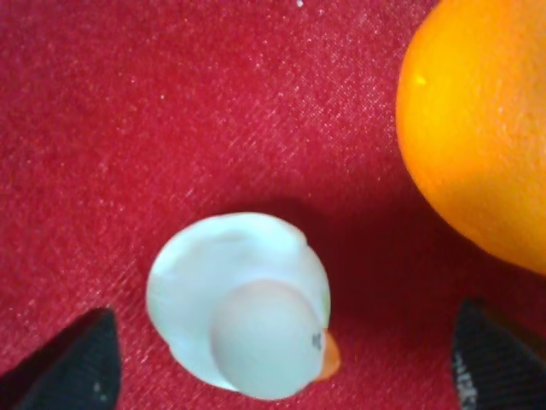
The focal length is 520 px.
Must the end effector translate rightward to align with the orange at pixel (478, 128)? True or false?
true
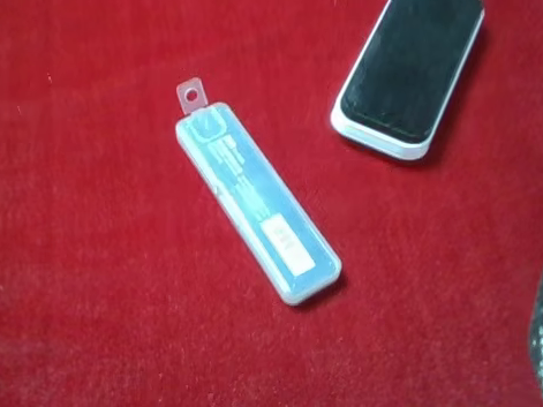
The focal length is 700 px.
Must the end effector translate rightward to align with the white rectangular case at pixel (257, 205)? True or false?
true
